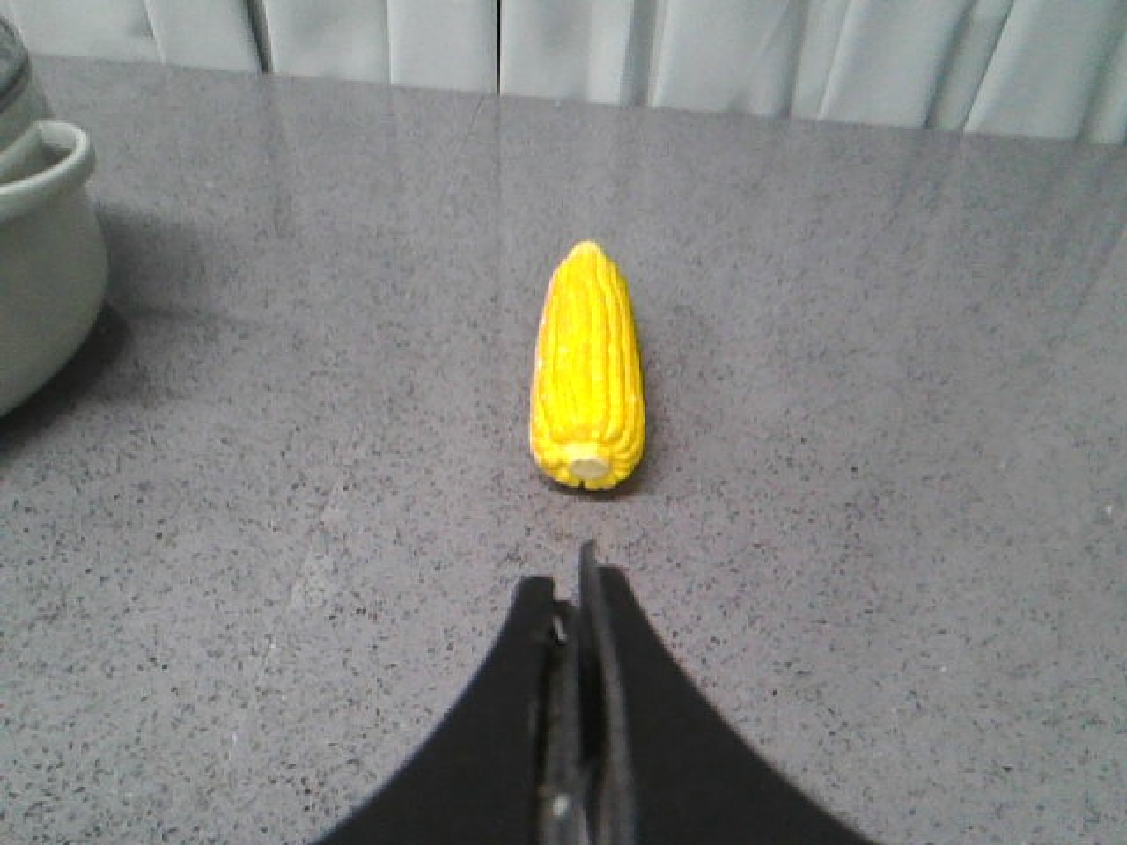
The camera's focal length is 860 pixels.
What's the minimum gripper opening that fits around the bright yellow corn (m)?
0.048 m
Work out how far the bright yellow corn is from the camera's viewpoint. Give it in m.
0.368 m
